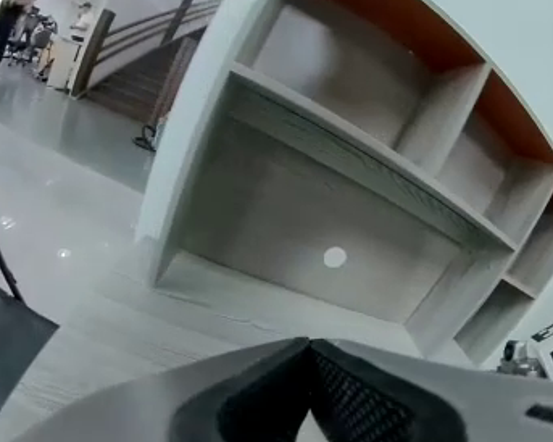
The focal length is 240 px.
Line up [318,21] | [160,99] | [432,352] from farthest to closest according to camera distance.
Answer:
1. [160,99]
2. [432,352]
3. [318,21]

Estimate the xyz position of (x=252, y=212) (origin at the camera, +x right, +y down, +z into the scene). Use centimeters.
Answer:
(-4.7, -1.7, 47.2)

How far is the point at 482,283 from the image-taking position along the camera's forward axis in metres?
0.418

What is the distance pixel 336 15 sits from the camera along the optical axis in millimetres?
338

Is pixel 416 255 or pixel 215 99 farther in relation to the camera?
pixel 416 255

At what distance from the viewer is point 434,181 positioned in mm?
313

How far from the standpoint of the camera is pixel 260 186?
1.487 ft

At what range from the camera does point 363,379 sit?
0.069m

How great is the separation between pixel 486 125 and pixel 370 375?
60.5 centimetres

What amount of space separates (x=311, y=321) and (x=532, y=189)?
0.571 m

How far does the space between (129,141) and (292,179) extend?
2.826 meters

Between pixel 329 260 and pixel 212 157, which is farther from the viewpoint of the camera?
pixel 329 260

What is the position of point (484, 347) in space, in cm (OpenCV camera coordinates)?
(62.8, 39.8, 53.5)

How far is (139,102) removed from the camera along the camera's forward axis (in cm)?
351.4

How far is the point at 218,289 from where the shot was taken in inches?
17.21

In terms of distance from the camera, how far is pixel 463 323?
0.430 m

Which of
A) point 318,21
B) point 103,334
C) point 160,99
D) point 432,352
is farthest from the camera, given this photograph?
point 160,99

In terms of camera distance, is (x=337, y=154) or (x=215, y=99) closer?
(x=215, y=99)

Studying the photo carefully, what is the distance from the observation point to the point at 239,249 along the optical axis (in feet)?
1.643

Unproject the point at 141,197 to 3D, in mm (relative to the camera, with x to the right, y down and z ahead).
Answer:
(-945, -162, 1620)

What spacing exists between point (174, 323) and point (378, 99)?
50.4 cm

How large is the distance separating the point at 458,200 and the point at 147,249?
56.4 cm

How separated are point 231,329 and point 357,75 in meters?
0.482
